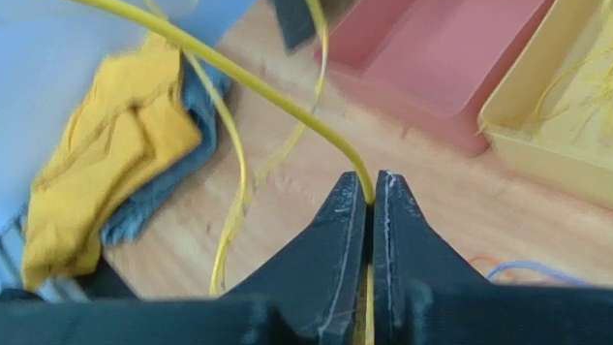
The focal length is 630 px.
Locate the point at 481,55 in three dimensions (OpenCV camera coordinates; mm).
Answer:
(159, -106, 546)

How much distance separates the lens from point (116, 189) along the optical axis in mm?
636

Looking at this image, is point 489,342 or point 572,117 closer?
point 489,342

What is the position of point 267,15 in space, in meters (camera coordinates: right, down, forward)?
(-0.047, -0.197, 0.776)

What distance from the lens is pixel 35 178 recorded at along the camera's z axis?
77.6cm

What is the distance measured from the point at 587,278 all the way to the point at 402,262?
352 millimetres

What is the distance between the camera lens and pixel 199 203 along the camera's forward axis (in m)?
0.638

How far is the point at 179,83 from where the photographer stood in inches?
25.77

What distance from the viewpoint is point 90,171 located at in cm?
67.2

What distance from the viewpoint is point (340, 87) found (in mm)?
580

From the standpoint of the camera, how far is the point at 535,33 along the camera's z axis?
1.481 feet

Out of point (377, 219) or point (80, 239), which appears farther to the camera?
point (80, 239)

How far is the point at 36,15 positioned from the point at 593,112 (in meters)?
0.597

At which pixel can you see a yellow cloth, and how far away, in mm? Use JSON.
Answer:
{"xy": [106, 151], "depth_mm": 662}

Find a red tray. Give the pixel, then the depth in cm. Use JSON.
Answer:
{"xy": [441, 28], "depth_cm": 59.3}

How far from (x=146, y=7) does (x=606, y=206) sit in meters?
0.596

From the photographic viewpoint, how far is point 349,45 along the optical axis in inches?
23.41

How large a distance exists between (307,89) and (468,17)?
7.10 inches

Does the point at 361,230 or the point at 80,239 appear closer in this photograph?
the point at 361,230
